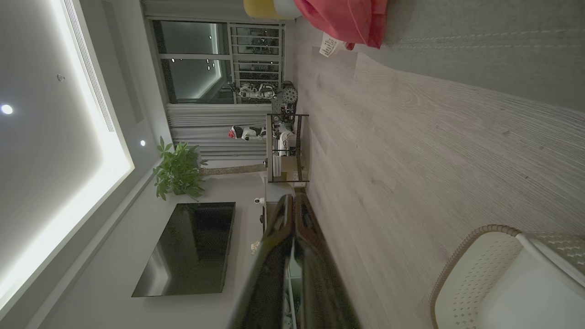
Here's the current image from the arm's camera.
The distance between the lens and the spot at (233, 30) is 368 centimeters.
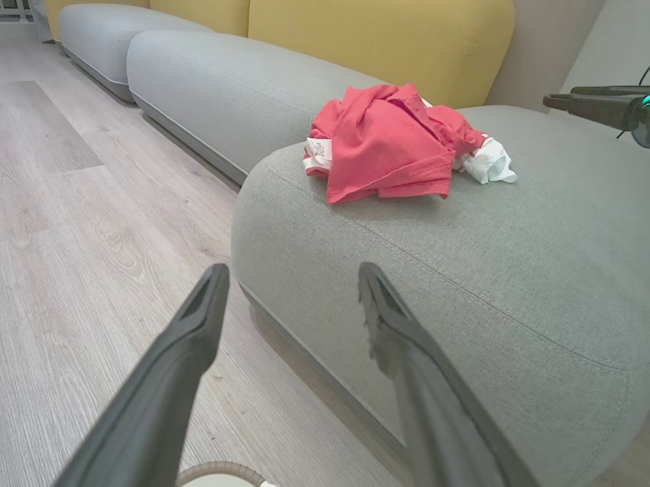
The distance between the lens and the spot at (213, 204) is 101 centimeters.
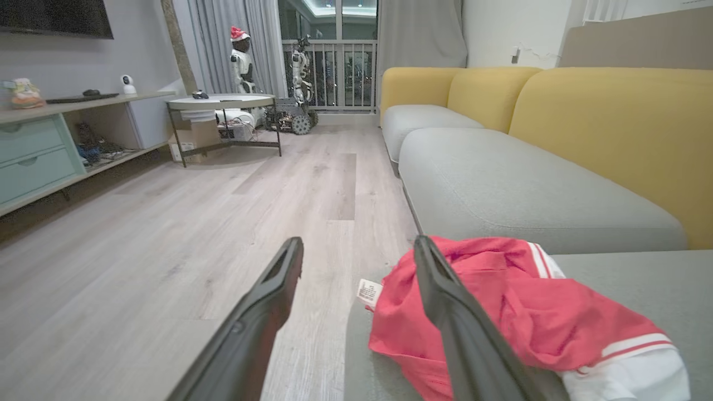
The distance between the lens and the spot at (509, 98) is 167 centimeters.
